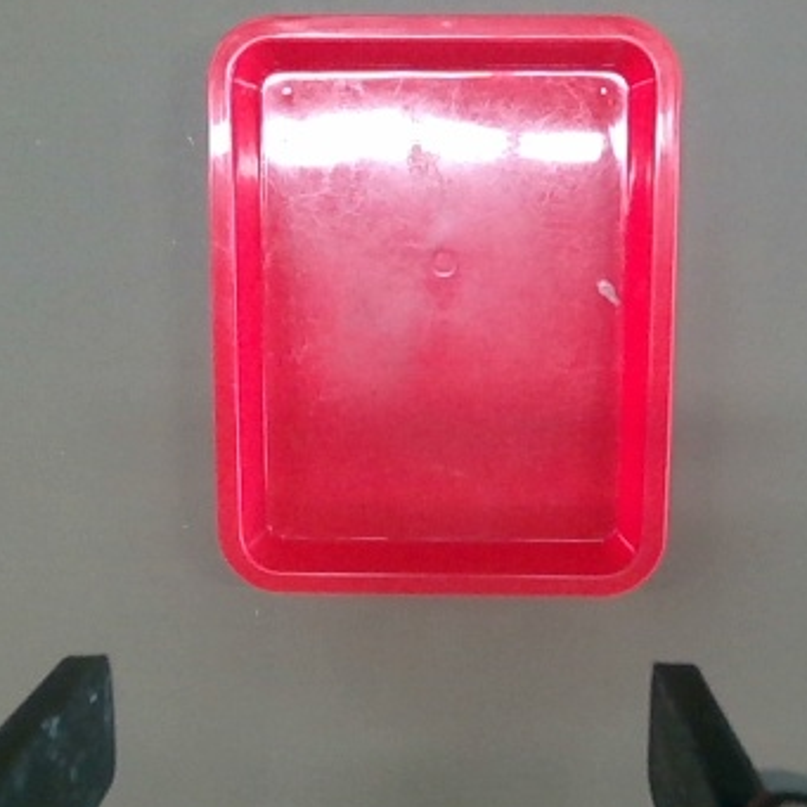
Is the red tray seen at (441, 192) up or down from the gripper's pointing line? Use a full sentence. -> To aim directly at the red tray seen at (441, 192), the end effector must shift, in its own frame, up.
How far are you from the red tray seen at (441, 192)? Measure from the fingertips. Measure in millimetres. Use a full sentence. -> The Euclidean distance from the gripper fingertips to the red tray seen at (441, 192) is 411 millimetres.
